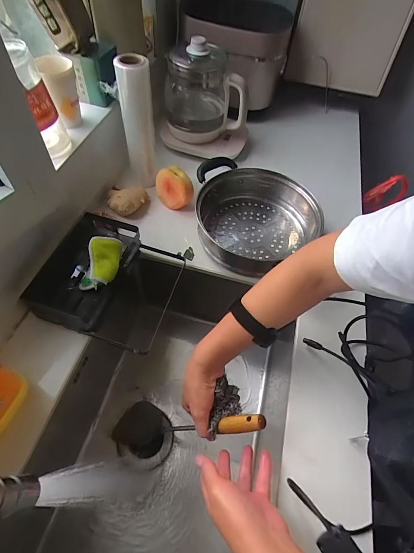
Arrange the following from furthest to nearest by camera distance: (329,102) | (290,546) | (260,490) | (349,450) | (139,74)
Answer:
1. (329,102)
2. (139,74)
3. (349,450)
4. (260,490)
5. (290,546)

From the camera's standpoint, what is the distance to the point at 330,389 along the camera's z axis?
49.3 centimetres

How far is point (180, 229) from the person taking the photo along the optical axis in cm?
66.7

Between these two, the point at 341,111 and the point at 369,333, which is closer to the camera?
the point at 369,333

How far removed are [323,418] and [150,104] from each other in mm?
632

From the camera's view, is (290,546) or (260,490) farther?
(260,490)

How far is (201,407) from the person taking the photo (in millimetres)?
435

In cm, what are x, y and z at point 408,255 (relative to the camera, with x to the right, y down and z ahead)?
(16.7, -1.8, 25.1)

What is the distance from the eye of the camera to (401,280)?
0.27 metres

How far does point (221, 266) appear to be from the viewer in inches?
23.50

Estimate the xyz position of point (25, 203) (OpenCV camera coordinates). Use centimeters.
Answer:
(-28.5, -11.4, 47.5)

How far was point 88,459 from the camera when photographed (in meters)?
0.59

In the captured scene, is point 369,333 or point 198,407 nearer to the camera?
point 198,407

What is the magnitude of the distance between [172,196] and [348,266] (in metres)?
0.45

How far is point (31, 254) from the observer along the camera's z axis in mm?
527

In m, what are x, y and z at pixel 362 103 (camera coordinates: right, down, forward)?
(0.515, -0.572, 1.003)

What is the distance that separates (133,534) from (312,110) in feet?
4.03

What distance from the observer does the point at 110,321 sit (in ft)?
2.52

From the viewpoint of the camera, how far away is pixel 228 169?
2.180 ft

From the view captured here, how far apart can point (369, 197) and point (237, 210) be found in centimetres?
36.3

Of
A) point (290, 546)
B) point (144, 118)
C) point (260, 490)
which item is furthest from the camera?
point (144, 118)

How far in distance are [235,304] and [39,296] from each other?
1.352 ft

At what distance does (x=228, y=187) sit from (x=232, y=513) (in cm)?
60.8
